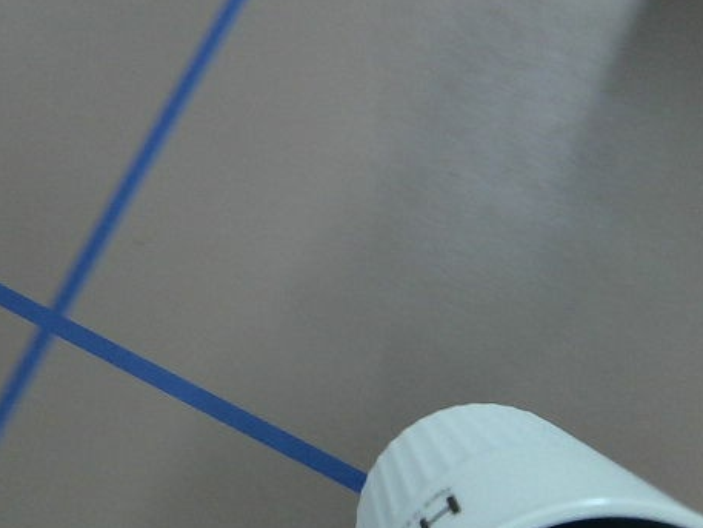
From the surface at (594, 291), how far is the surface at (605, 227)? Report lengths in mm. Tell me briefly. Answer: They're about 35 mm apart.
Is the surface at (463, 453) further back in the scene than the surface at (594, 291)? (Y/N) Answer: N
Is the surface at (509, 476) in excess of 70 mm from the lens? (Y/N) Answer: Y
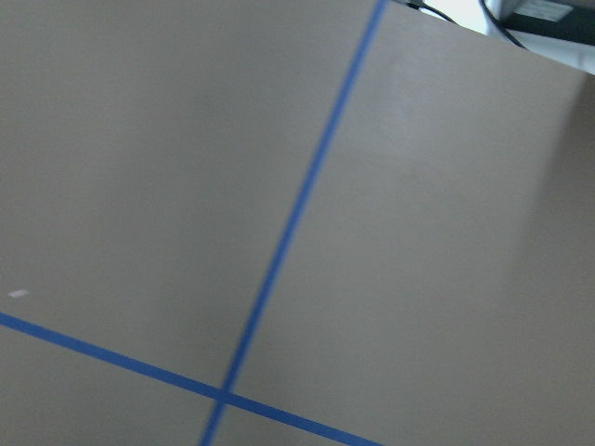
From the surface at (226, 387), how far is the surface at (5, 222)? Report lengths in mm. Tell me briefly. Answer: They're about 246 mm apart.
Is the surface at (319, 243) in excess of 500 mm from the lens? (Y/N) Answer: N
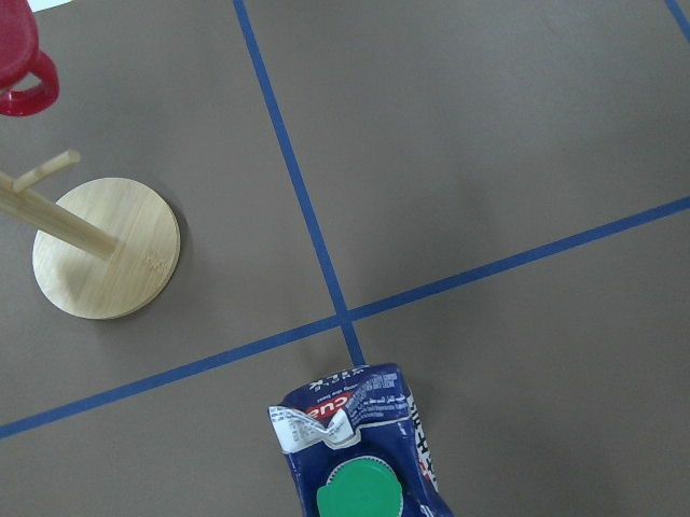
From the surface at (265, 93), how far is the surface at (492, 109)? Report lengths in mm. Tell me briefly. Answer: They're about 210 mm apart.
Is the surface at (492, 109) in excess of 1000 mm from the lens? (Y/N) Answer: N
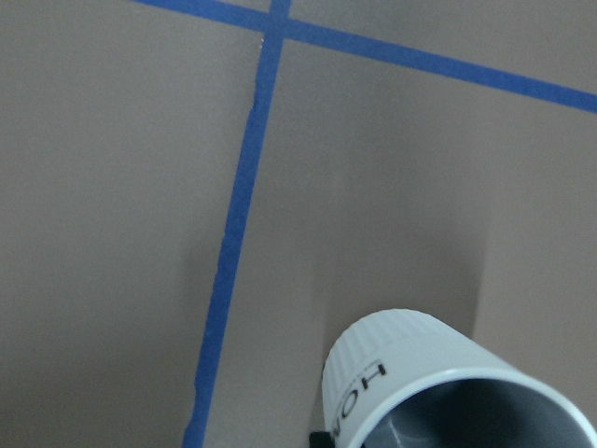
From the surface at (317, 194), how far is the surface at (580, 181)? Report lengths in mm. Tell me briefly. Answer: They're about 148 mm apart.
Is the surface at (424, 91) in excess of 300 mm from the lens? (Y/N) Answer: N
